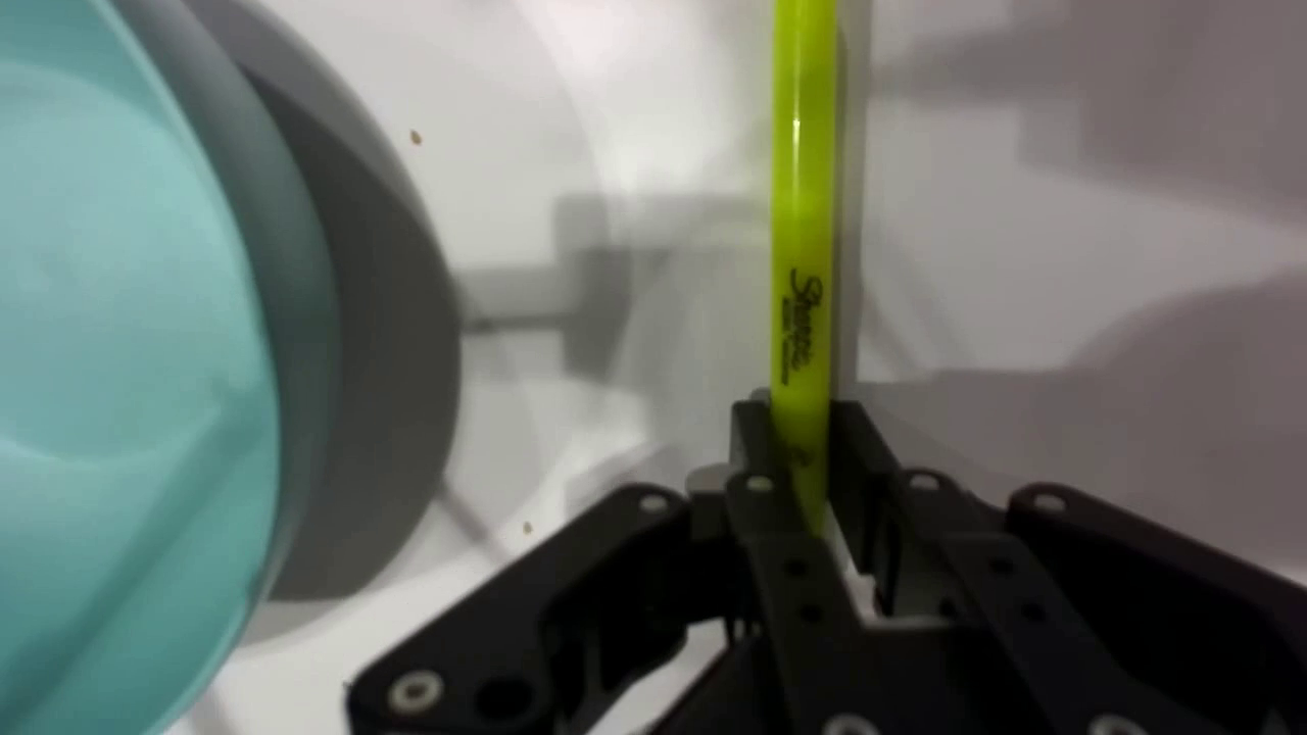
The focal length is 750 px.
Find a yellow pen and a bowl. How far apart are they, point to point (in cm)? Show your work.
Yellow pen: pixel (805, 204), depth ≈ 14.7 cm
Bowl: pixel (123, 306), depth ≈ 17.2 cm
Difference in the image plane ≈ 15.3 cm
Depth difference = 17.2 − 14.7 = 2.5 cm
Total distance = √(difference in the image plane² + depth difference²) = √(15.3² + 2.5²) = 15.5 cm
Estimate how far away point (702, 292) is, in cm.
17.5
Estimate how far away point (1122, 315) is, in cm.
17.6
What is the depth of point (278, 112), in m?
0.164
